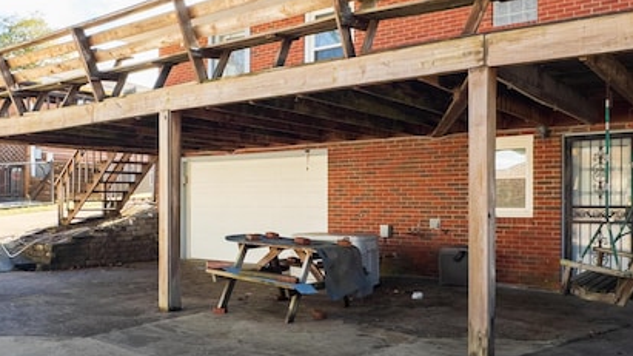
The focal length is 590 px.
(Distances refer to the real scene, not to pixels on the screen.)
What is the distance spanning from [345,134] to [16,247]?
6.83 metres

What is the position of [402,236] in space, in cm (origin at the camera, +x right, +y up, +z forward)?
(145, -98, 983)

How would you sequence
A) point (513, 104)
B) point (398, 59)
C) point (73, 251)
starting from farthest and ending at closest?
1. point (73, 251)
2. point (513, 104)
3. point (398, 59)

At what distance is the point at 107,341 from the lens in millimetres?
5577

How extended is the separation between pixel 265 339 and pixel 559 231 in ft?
15.6

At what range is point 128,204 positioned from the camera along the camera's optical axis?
16002 millimetres

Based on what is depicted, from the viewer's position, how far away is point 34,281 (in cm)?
950

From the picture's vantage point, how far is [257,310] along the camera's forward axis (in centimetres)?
710

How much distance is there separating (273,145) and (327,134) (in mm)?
1777

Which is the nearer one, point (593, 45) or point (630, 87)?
point (593, 45)

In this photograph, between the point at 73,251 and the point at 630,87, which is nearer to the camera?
the point at 630,87

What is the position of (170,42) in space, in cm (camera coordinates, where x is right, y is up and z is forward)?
(-159, 148, 644)

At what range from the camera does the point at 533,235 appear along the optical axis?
27.7 ft

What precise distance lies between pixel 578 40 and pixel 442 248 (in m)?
5.31

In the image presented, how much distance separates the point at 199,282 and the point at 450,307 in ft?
13.6

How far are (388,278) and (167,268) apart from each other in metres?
3.99

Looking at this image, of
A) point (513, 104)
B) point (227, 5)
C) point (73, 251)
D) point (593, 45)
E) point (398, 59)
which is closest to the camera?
point (593, 45)

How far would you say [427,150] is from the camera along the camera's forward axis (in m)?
9.57

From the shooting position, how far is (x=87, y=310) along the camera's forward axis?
23.2 ft

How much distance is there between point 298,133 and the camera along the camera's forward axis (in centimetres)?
976

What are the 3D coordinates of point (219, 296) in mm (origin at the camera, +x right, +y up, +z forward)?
(-1329, -1629, 8101)

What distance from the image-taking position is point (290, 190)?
11407mm

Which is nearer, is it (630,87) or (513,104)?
(630,87)
